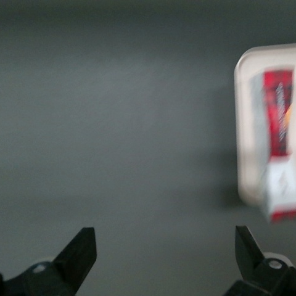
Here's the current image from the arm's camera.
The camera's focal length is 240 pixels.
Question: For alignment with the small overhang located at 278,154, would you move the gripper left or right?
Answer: Right

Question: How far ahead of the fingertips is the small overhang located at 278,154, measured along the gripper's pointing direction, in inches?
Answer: 6.3 in

